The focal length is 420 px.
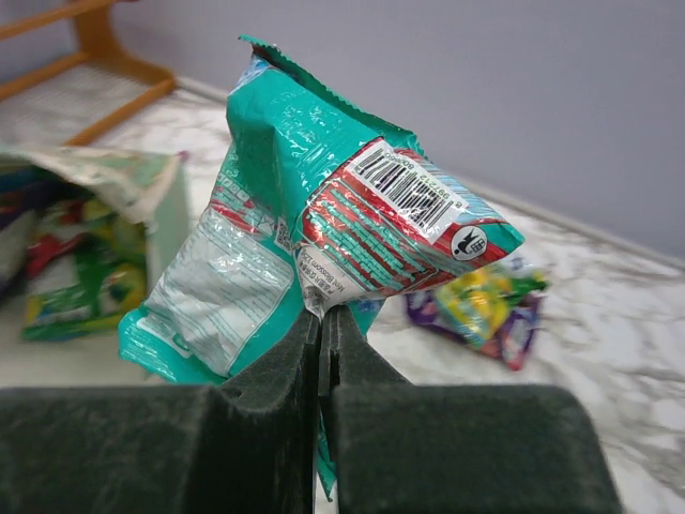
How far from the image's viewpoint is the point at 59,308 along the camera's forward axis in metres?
0.383

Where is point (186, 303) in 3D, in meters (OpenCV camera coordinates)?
(-0.065, 0.018, 0.173)

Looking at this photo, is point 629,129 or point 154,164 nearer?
point 154,164

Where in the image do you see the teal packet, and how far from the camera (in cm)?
(310, 214), 13.0 cm

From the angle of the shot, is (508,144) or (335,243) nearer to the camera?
(335,243)

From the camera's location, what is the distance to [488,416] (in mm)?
33

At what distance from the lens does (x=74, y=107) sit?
2.138 feet

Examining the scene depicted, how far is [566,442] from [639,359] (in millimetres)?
597

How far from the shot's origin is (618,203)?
0.648 metres

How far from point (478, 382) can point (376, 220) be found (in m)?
0.377

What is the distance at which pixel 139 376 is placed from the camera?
38.3 cm

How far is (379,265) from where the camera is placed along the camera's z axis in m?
0.128

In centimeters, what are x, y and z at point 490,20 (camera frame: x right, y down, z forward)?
(19.2, -31.2, 54.7)

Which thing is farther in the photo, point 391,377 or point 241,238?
point 241,238

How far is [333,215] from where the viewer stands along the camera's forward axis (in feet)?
0.422

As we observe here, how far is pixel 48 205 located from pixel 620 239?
78.1cm

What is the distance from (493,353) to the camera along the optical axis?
46.3cm

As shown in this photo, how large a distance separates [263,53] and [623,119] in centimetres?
59.0
